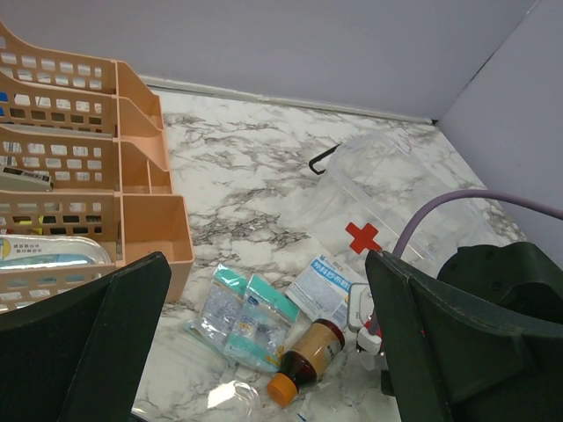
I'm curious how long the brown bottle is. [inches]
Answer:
4.0
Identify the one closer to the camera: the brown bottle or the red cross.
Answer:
brown bottle
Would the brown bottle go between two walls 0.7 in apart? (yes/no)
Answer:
No
